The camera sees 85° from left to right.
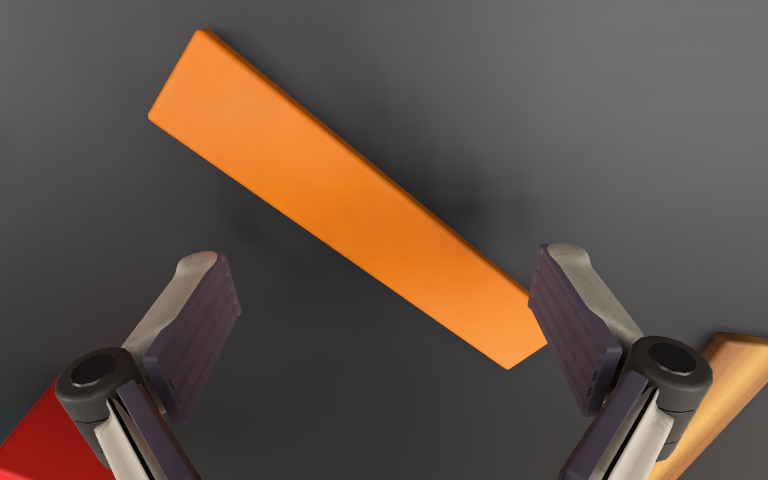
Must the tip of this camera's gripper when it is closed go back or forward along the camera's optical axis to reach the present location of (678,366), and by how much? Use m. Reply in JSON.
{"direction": "back", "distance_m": 0.051}

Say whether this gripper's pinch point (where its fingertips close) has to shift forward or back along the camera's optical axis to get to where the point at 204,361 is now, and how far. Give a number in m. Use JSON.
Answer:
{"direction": "back", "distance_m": 0.021}

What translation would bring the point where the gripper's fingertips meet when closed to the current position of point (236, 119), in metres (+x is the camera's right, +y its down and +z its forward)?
(-0.047, -0.051, -0.002)

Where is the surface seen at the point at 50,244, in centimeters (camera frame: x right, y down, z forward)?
(-13.4, 0.2, 16.8)

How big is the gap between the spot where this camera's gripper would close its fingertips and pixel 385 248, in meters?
0.03

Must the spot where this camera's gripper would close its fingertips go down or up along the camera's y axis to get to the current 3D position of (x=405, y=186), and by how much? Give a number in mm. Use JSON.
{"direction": "up", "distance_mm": 32}

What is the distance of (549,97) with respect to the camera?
13.8 cm

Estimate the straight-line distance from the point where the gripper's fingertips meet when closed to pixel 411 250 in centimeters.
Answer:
2.8

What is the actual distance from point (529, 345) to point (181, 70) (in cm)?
17.1

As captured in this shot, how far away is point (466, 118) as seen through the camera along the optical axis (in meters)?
0.14

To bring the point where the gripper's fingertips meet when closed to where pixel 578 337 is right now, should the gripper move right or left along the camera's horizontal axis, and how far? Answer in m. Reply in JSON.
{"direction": "right", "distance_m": 0.049}

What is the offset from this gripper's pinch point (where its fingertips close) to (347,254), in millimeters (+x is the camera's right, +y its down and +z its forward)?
(-14, -6, 25)

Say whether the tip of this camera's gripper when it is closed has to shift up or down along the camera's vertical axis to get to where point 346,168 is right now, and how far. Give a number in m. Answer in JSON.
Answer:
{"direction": "up", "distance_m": 0.037}

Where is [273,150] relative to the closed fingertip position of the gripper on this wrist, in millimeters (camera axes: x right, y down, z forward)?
(-36, -42, 4)

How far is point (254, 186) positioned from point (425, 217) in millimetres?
62

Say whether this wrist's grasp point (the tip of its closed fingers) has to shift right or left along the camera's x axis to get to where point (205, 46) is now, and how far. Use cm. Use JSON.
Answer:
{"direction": "left", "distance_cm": 5.2}

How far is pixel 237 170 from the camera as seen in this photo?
143 mm

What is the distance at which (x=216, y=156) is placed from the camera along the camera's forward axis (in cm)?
14.1

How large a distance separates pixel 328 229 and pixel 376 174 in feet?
0.09

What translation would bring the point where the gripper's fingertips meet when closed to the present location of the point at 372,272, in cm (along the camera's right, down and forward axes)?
(-0.4, 0.1, 3.0)
